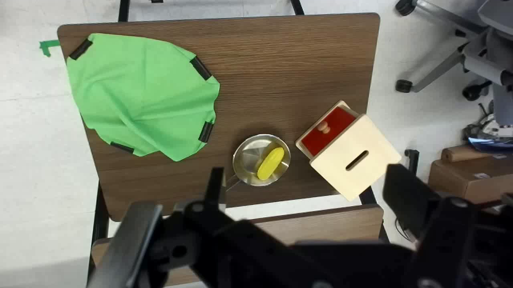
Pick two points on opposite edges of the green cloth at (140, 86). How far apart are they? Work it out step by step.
Physical span: about 23.1 cm
Opposite edges: (133, 147), (147, 38)
Span in pixels = sqrt((147 - 133)^2 + (147 - 38)^2) = 110 px
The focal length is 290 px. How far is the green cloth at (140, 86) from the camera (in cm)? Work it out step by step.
Distance = focal length * physical span / span in pixels = 290 * 23.1 / 110 = 60.9 cm
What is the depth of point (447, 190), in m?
1.697
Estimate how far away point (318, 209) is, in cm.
169.6
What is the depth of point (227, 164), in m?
0.710
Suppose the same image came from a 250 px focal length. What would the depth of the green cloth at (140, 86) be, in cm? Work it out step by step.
Distance = focal length * physical span / span in pixels = 250 * 23.1 / 110 = 52.5 cm
